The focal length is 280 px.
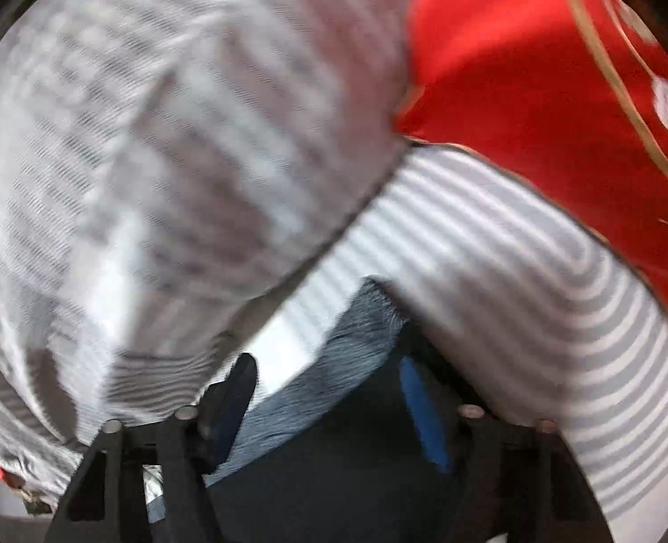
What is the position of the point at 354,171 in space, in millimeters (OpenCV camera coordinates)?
(13, -62, 163)

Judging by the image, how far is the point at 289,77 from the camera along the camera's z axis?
10.5 cm

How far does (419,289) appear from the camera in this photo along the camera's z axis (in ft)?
0.514

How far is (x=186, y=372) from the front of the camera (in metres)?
0.189

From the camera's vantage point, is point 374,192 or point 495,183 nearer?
point 495,183

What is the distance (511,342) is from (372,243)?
106 millimetres

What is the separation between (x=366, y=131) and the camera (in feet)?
0.487

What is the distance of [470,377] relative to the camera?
0.422 feet

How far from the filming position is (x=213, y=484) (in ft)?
0.601

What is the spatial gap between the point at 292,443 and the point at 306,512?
55 mm

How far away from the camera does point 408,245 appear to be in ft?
0.547

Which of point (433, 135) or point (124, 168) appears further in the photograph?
point (433, 135)

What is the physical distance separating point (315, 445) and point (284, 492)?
53 mm

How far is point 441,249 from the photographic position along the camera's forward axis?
15.6 cm

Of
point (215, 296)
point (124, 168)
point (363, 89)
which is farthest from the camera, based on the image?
point (215, 296)

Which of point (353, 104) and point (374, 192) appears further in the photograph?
point (374, 192)

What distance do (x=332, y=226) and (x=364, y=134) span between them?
6.5cm

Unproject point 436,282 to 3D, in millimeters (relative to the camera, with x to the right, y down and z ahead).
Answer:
(60, 6, 153)

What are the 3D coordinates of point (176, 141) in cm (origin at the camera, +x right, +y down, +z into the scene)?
(-7.1, -6.0, 10.1)

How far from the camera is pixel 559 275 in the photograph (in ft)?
0.376

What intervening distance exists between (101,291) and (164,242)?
5.4cm

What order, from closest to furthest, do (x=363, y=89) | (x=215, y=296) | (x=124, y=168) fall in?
1. (x=124, y=168)
2. (x=363, y=89)
3. (x=215, y=296)

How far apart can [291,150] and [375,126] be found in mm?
56
